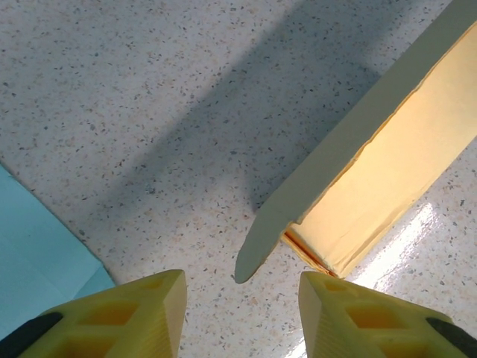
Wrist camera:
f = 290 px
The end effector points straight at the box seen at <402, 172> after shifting 6.8cm to the right and 1.9cm up.
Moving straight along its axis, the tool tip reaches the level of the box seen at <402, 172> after 4.4cm.
